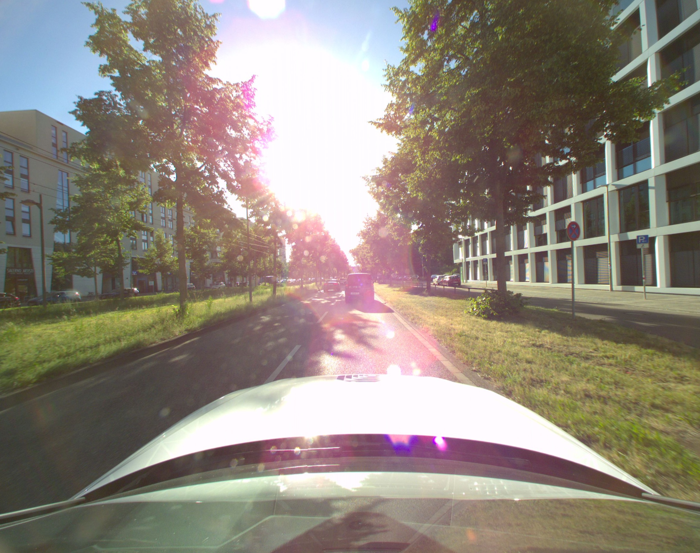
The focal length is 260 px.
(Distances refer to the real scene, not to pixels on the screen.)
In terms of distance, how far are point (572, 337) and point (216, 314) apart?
987cm

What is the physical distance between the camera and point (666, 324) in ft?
23.8

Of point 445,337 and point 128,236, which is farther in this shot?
point 128,236

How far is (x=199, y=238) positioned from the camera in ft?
96.6

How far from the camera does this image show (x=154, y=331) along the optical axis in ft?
21.7

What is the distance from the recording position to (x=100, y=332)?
21.4 feet

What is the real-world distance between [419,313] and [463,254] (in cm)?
3575

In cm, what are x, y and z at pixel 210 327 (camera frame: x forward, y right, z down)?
(787, -434, 157)

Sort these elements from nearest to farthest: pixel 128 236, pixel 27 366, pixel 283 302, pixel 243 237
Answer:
pixel 27 366 → pixel 283 302 → pixel 128 236 → pixel 243 237

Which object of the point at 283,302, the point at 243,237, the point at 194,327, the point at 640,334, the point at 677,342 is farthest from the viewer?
the point at 243,237

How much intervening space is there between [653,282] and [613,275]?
2071mm

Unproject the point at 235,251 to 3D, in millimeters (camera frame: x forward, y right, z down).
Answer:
(36844, -16767, -3302)

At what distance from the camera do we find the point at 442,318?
846 cm

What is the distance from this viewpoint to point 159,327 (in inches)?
277

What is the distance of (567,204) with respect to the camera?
69.7ft

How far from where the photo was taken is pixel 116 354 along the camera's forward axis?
4978 millimetres

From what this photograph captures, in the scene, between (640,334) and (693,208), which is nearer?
(640,334)

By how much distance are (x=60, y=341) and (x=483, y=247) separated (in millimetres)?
39256

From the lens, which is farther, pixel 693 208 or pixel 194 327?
pixel 693 208

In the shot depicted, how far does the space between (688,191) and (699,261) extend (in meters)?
3.66

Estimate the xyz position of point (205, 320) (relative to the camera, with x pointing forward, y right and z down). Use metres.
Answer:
(8.28, -4.73, 1.43)

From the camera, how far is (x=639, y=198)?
16231mm

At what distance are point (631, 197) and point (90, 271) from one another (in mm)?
48157
